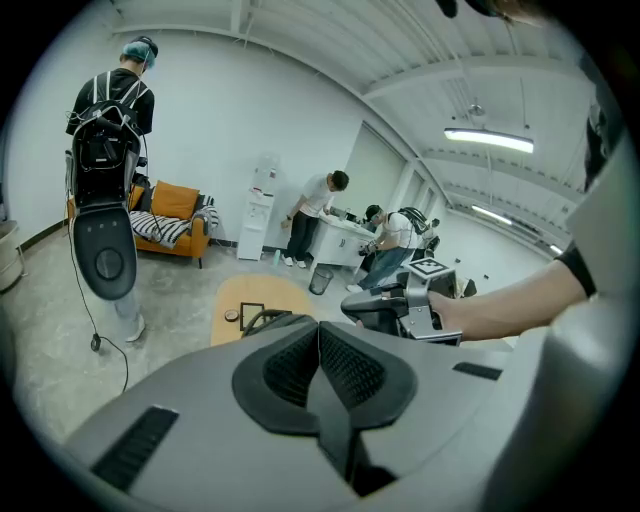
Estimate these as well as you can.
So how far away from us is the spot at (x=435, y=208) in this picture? Around 359.6 centimeters.
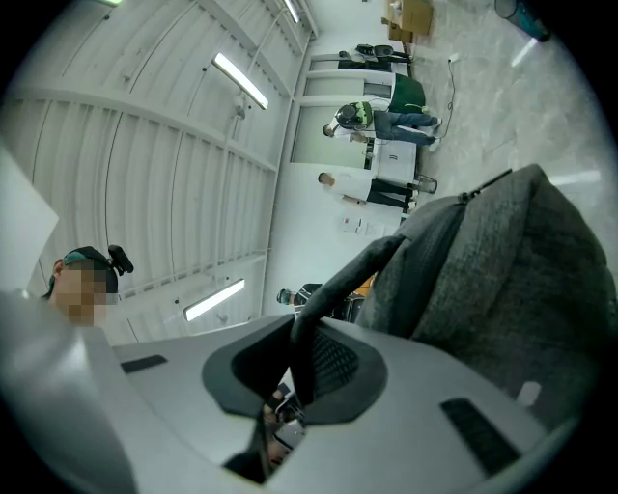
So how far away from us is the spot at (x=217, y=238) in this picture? Around 187.4 centimeters.
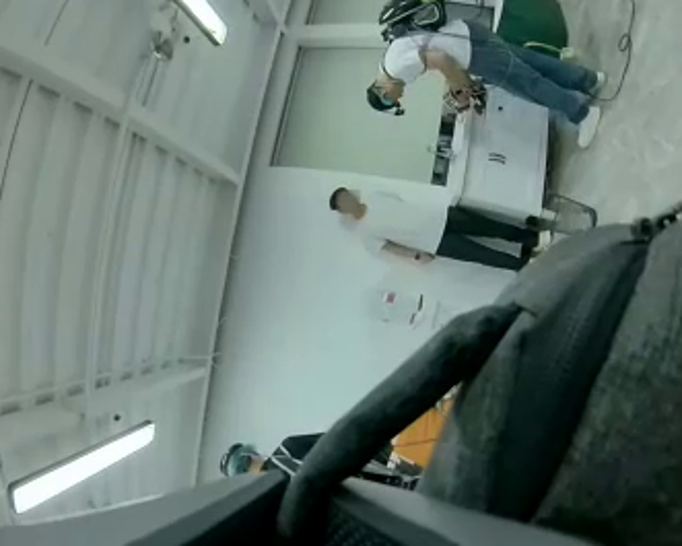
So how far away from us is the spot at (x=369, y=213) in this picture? Around 264.7 centimeters.
